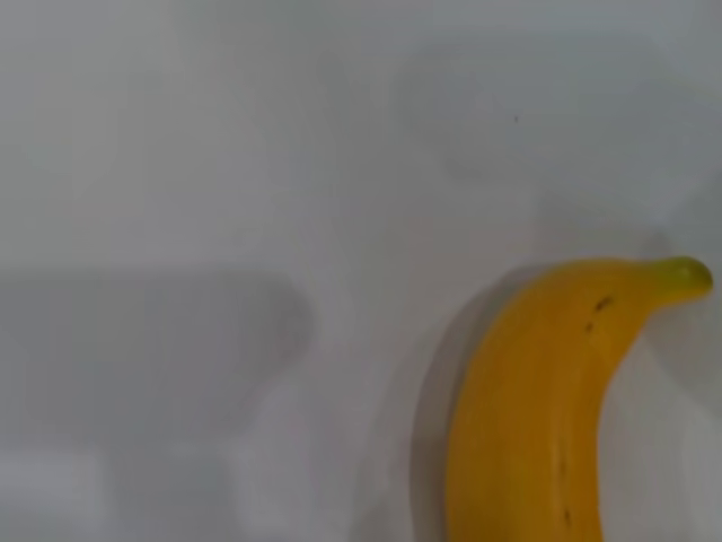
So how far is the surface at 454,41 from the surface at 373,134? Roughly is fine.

5 cm

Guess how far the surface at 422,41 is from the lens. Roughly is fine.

25 cm

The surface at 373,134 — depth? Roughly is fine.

24 cm

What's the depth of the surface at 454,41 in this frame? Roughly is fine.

25 cm

